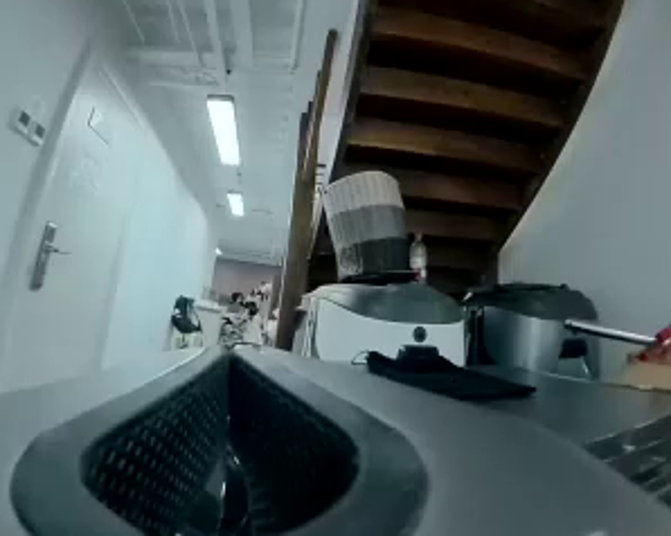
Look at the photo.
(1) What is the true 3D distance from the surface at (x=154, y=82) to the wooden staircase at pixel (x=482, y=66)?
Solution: Roughly 2.01m.
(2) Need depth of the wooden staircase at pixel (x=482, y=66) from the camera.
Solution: Roughly 1.43m.
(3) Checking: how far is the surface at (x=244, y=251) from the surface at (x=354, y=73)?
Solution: Roughly 3.43m.
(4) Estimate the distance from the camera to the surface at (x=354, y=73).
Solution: Roughly 1.35m.
